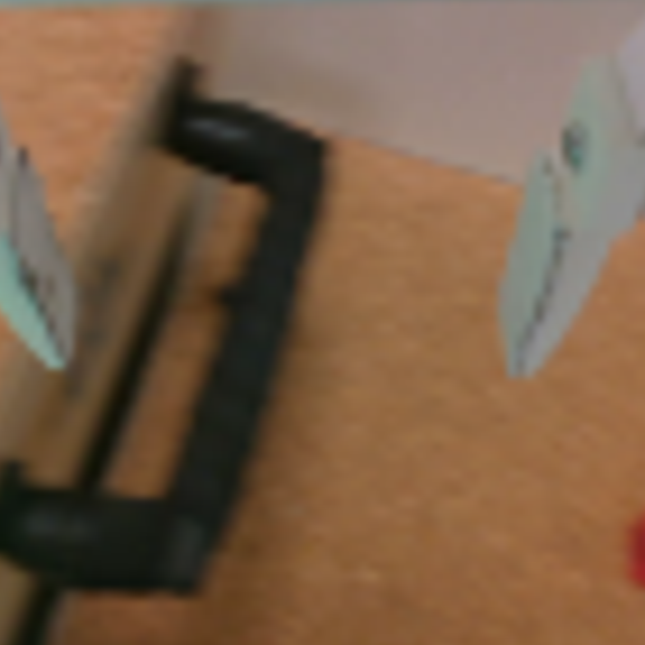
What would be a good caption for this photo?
Open gripper fingers on either side of a black handle on a wooden panel.
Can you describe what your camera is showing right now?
A black, angular handle sticks out from a wooden panel on the left, above a brown wood-toned surface. Pale gripper fingers reach in from the left and right sides. There is a plain greyish area at the top and a bit of something red at the right edge.
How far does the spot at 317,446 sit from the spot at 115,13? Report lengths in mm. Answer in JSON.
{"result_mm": 260}
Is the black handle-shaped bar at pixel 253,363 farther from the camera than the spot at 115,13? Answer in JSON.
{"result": false}
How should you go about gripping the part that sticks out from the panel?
Put one finger on each side of the long middle section of the black handle, then close gently.
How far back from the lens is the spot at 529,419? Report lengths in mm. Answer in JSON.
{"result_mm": 558}
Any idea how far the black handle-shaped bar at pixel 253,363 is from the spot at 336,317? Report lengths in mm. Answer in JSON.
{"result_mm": 199}
